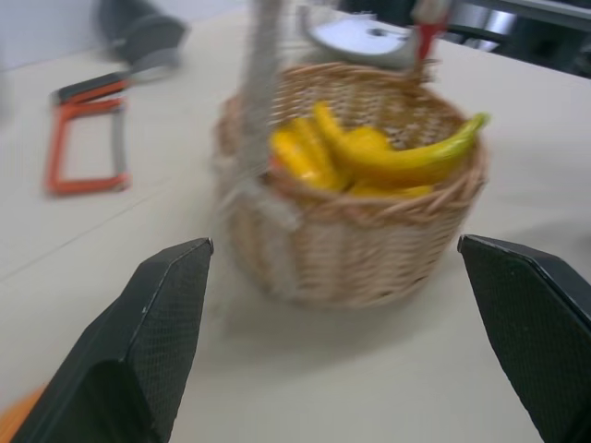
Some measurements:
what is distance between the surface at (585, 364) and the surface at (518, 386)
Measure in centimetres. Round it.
My estimate is 2 cm.
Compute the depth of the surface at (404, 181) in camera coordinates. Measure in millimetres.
I'd say 272 mm.
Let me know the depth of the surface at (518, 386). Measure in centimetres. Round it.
Close to 8 cm.
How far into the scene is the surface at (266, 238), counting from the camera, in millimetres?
204 mm from the camera.
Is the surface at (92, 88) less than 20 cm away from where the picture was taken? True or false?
false
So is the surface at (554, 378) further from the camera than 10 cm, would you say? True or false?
false
